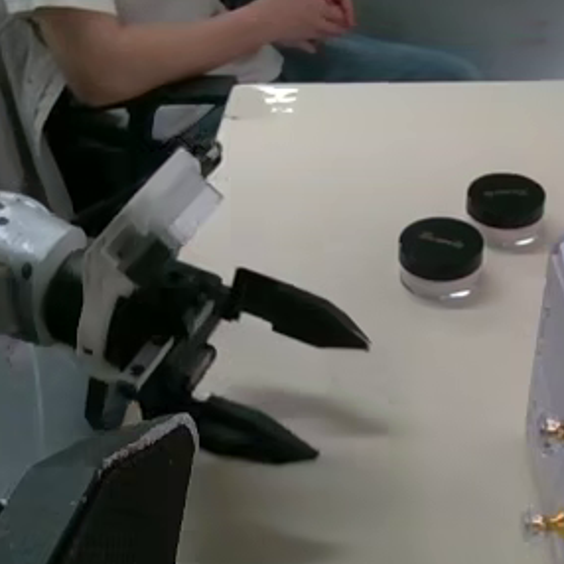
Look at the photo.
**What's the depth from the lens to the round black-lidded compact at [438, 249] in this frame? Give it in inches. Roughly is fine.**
About 19 in.

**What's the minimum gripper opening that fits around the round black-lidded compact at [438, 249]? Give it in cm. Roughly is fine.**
About 5 cm.

